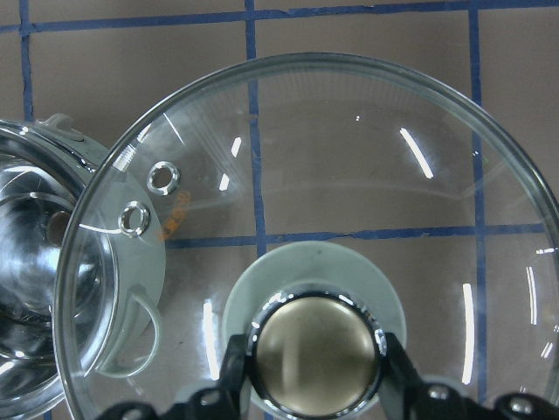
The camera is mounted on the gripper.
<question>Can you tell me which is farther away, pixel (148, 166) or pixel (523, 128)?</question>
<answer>Pixel (523, 128), by depth.</answer>
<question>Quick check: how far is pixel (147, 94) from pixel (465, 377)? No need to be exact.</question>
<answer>Just about 46 cm.</answer>
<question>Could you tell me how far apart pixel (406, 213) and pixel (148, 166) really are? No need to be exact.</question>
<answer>Somewhere around 30 cm.</answer>
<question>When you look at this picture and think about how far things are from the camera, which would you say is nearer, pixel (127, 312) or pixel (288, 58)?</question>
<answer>I'd say pixel (288, 58).</answer>
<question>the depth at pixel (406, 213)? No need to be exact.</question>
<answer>43 cm.</answer>
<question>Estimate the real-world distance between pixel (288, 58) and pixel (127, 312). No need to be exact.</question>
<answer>About 24 cm.</answer>
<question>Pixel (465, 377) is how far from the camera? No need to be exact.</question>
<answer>44 cm from the camera.</answer>
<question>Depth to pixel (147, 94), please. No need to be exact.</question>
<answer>Close to 43 cm.</answer>
